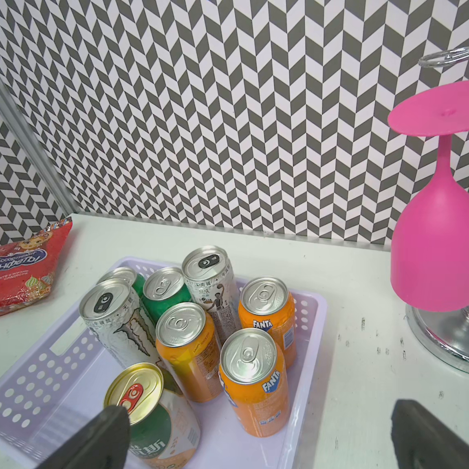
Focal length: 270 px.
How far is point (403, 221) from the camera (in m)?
0.26
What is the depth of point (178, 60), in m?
0.45
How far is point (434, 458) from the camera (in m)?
0.07
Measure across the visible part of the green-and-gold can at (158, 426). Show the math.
True size ≈ 11.8 cm
Edges: (125, 369), (182, 466)
Apparent size = √((182 - 125)² + (466 - 369)²) = 113 px
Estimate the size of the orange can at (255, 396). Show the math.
True size ≈ 11.7 cm
Edges: (247, 328), (261, 436)
Apparent size = √((261 - 247)² + (436 - 328)²) = 109 px
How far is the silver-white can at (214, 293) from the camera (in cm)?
30.7
